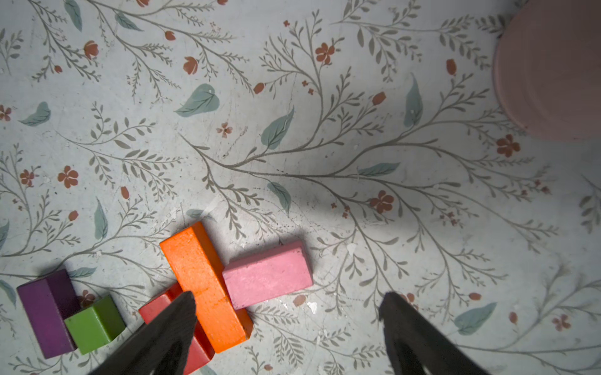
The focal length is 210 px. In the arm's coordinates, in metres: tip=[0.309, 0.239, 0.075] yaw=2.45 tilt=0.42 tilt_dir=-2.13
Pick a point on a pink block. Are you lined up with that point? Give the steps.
Pink block: pixel (270, 274)
Where the gripper would land: (297, 259)
Gap right in the image ≈ -0.019 m
Gap up in the image ≈ -0.011 m
Image right, in the arm's axes = (cos(yaw), sin(yaw)) = (cos(2.45), sin(2.45)) = (-0.770, 0.638)
Image up, in the arm's axes = (-sin(yaw), cos(yaw)) = (-0.638, -0.770)
Move = gap right × image right + gap up × image up = -0.019 × (-0.770, 0.638) + (-0.011) × (-0.638, -0.770) = (0.022, -0.004) m
New position = tip + move = (0.309, 0.239) + (0.022, -0.004) = (0.331, 0.235) m
Distance to move = √(0.022² + (-0.004)²) = 0.022 m
Lined up (within 0.02 m)? 0.022 ≥ 0.02, so no
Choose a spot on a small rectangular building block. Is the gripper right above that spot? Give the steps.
Small rectangular building block: pixel (191, 254)
Where the gripper would land: (297, 259)
Gap right in the image ≈ -0.077 m
Gap up in the image ≈ 0.000 m
Image right, in the arm's axes = (cos(yaw), sin(yaw)) = (cos(2.45), sin(2.45)) = (-0.770, 0.638)
Image up, in the arm's axes = (-sin(yaw), cos(yaw)) = (-0.638, -0.770)
Move = gap right × image right + gap up × image up = -0.077 × (-0.770, 0.638) + 0.000 × (-0.638, -0.770) = (0.059, -0.049) m
New position = tip + move = (0.309, 0.239) + (0.059, -0.049) = (0.368, 0.190) m
Distance to move = √(0.059² + (-0.049)²) = 0.077 m
Lined up (within 0.02 m)? 0.077 ≥ 0.02, so no
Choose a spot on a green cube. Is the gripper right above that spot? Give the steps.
Green cube: pixel (95, 326)
Where the gripper would land: (297, 259)
Gap right in the image ≈ -0.156 m
Gap up in the image ≈ -0.056 m
Image right, in the arm's axes = (cos(yaw), sin(yaw)) = (cos(2.45), sin(2.45)) = (-0.770, 0.638)
Image up, in the arm's axes = (-sin(yaw), cos(yaw)) = (-0.638, -0.770)
Move = gap right × image right + gap up × image up = -0.156 × (-0.770, 0.638) + (-0.056) × (-0.638, -0.770) = (0.156, -0.056) m
New position = tip + move = (0.309, 0.239) + (0.156, -0.056) = (0.465, 0.183) m
Distance to move = √(0.156² + (-0.056)²) = 0.166 m
Lined up (within 0.02 m)? 0.166 ≥ 0.02, so no
